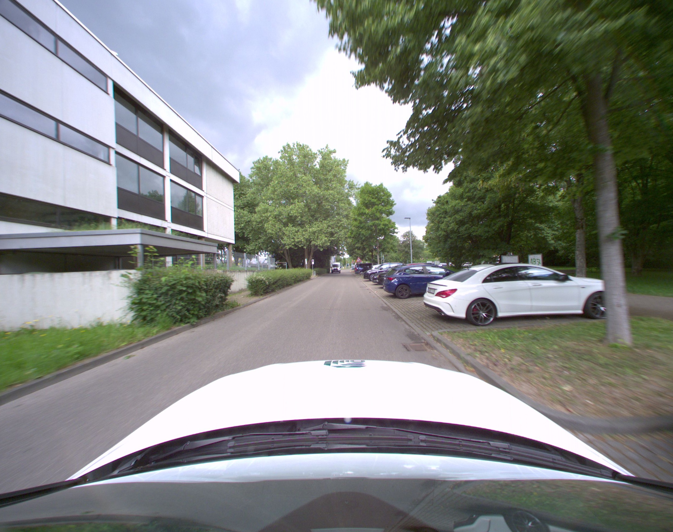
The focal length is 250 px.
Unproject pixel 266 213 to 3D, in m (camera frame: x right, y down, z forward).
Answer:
(-11.07, -7.44, 37.43)

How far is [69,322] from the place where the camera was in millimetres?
6232

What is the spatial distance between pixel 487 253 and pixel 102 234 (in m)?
26.2

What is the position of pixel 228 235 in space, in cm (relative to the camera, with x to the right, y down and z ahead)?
(-921, -231, 2055)

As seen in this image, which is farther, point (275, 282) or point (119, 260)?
point (275, 282)

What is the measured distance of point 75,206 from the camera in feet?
27.7

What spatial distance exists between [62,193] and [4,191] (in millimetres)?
1450

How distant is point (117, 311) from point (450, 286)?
8219 mm

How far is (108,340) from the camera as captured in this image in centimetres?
466

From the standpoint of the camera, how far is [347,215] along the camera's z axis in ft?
132

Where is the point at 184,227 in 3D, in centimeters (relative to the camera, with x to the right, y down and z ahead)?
(-926, -219, 1492)

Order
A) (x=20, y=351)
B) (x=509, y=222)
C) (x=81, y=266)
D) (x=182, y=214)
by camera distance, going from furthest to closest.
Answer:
(x=509, y=222) > (x=182, y=214) > (x=81, y=266) > (x=20, y=351)

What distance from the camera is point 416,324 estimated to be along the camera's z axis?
642 cm

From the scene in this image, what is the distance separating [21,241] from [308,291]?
11710 millimetres

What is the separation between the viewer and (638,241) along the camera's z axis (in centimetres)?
1862

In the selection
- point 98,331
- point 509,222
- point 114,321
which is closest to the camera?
point 98,331

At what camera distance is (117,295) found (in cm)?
625

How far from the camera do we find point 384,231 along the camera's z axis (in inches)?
1098

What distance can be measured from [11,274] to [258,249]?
38304 mm

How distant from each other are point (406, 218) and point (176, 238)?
2200 centimetres

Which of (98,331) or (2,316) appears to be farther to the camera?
(2,316)

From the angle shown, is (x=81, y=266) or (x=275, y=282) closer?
(x=81, y=266)

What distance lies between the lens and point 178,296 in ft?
20.4
